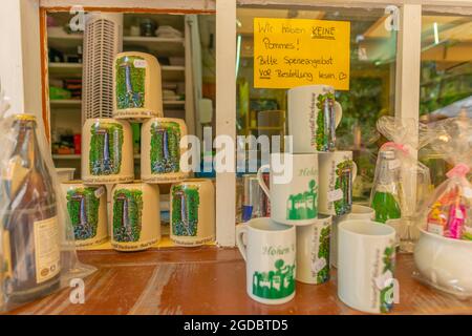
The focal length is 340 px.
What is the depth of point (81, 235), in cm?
60.8
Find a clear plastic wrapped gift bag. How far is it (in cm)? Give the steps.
Position in the image: (401, 179)
Edge pixels: (401, 251), (402, 119)
Size in pixels = sqrt((402 - 401)**2 + (251 - 119)**2) = 132 px
Real size ~ 24.1 cm
Distance from the camera = focal length * real size / size in pixels = 340 * 24.1 / 132 = 62.1 cm
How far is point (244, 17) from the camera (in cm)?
66.6
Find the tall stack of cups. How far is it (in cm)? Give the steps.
Position in the image: (307, 209)
Edge pixels: (288, 299), (314, 85)
Size in pixels = sqrt((314 - 288)**2 + (299 - 85)**2) = 216 px
Real size ~ 30.5 cm
Distance from the camera = focal length * real size / size in pixels = 340 * 30.5 / 216 = 48.0 cm
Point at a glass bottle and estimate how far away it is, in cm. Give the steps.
Position in the image: (386, 188)
Edge pixels: (385, 222), (388, 150)
Size in pixels = sqrt((388 - 385)**2 + (222 - 150)**2) = 72 px
Real size ~ 12.9 cm
Distance from the camera = focal length * real size / size in pixels = 340 * 12.9 / 72 = 60.9 cm
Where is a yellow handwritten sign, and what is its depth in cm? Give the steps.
Position in the image: (301, 53)
Edge pixels: (254, 51), (348, 54)
Size in pixels = sqrt((348 - 254)**2 + (54 - 51)**2) = 94 px
Real size ~ 18.0 cm
Distance from the camera = focal length * real size / size in pixels = 340 * 18.0 / 94 = 65.1 cm
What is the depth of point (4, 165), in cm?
46.8
